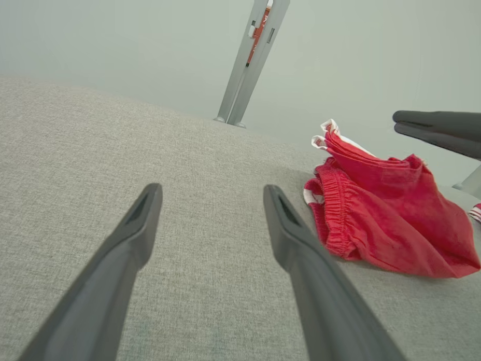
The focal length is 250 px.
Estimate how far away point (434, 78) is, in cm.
69.6
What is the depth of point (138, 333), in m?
0.154
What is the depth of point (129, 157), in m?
0.272
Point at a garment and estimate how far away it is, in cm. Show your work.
Location: (381, 223)
Edges: (312, 178), (474, 247)
Apparent span = sqrt((474 - 312)^2 + (247 - 178)^2) = 176 px
Physical span: about 17.1 cm
Depth = focal length * physical span / apparent span = 250 * 17.1 / 176 = 24.3 cm
